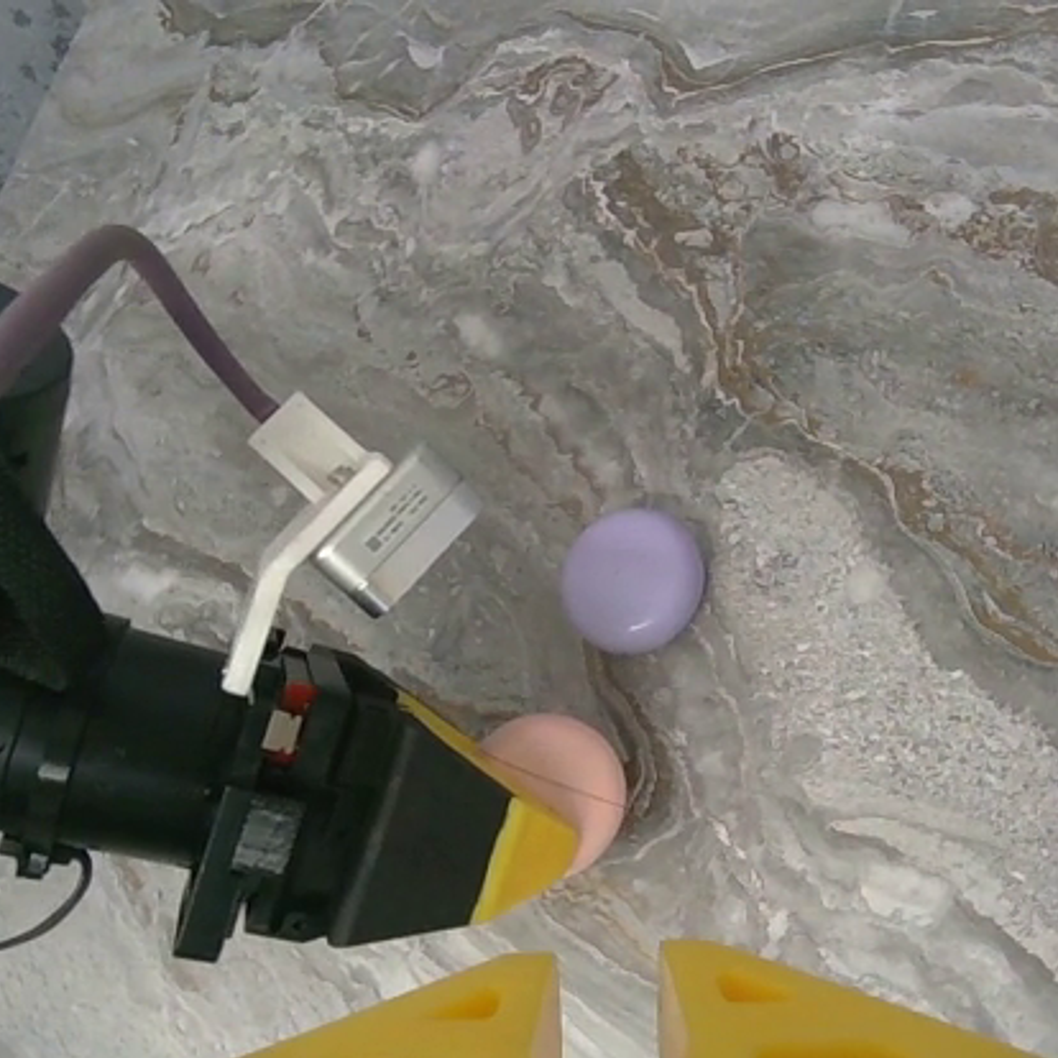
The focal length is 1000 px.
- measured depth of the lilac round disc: 32.4cm
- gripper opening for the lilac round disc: 4.8cm
